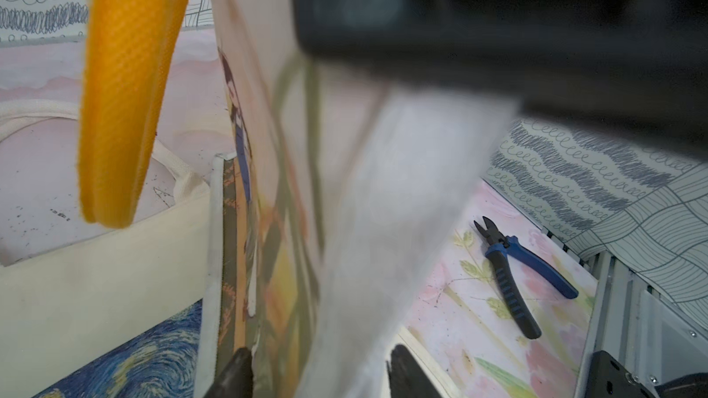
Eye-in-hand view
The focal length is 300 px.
If you pull the pliers at (504, 244) toward the centre of the photo, on which side of it are you, left or right? Answer in JSON.
=> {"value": "left"}
Suppose someone pokes the canvas bag at (9, 327) so it slides right in the picture; does it go away from the centre or toward the centre of the frame? Answer in JSON.
=> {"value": "toward the centre"}
